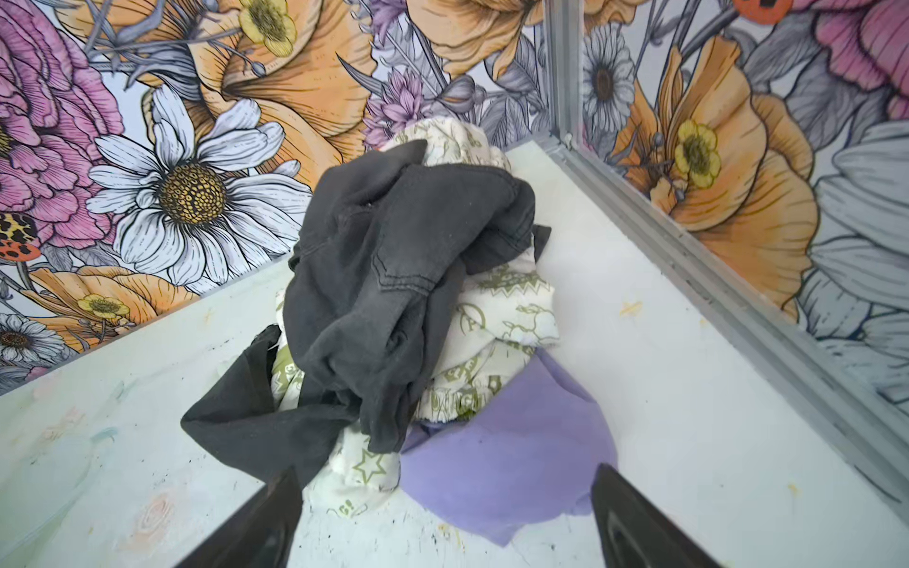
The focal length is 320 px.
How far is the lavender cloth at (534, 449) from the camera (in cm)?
22.9
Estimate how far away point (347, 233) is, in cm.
26.3
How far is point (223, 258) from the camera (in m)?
0.552
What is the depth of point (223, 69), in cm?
38.6
